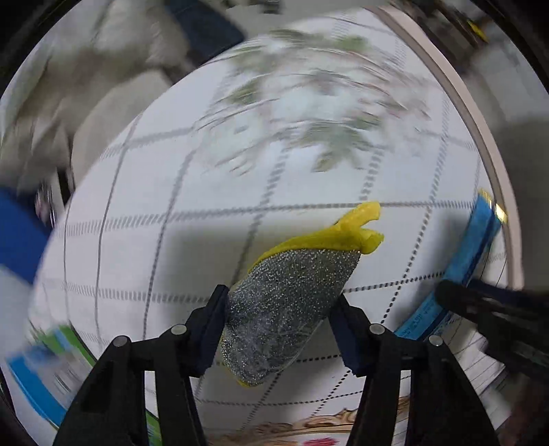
**Give a pixel on the scrubber, and its distance along the optical axis in cm. If something is missing from the image, reply NOT_FOUND.**
(291,298), 10 cm

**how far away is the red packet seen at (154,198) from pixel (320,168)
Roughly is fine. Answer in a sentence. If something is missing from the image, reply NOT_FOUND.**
NOT_FOUND

